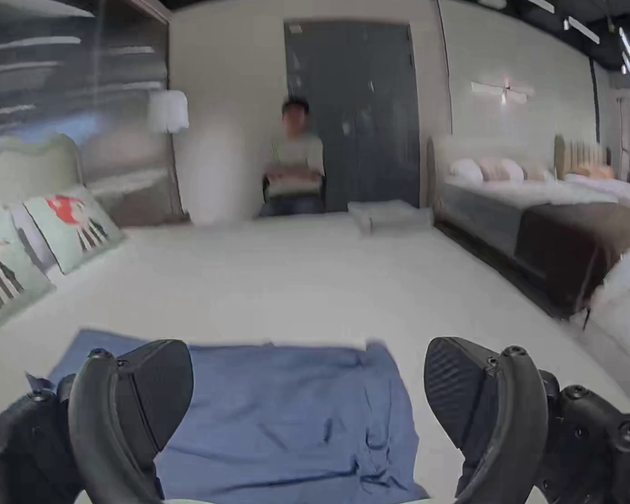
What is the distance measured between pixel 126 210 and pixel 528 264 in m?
2.978

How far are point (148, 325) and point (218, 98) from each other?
2.620m

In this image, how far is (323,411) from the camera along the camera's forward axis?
0.306 metres

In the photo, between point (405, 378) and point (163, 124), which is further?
point (163, 124)

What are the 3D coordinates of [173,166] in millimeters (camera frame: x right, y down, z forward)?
(-1582, -914, 2490)

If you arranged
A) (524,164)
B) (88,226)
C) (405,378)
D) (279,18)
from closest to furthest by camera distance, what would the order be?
(405,378)
(88,226)
(279,18)
(524,164)

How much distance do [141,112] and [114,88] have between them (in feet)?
1.434

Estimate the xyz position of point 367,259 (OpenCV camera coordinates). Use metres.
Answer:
(0.159, 0.024, 0.772)

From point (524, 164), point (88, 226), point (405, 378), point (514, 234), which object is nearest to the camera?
point (405, 378)

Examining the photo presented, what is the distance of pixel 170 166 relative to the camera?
7.994 ft

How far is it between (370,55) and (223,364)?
3004 millimetres

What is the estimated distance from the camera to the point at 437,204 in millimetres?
2622

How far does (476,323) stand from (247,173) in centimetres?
259.3

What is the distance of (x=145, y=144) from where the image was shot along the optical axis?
77.53 inches

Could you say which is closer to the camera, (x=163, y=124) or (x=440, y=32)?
(x=163, y=124)

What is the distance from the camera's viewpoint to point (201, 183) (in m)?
2.594

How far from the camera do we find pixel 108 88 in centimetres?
131.9

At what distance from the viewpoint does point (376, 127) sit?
2.514 meters

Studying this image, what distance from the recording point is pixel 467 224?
202.8 cm

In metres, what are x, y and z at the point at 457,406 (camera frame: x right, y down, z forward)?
(0.048, 0.054, 0.071)

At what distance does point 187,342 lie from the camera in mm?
452

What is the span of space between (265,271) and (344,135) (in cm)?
226.1

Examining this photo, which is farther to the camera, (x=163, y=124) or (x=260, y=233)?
(x=163, y=124)
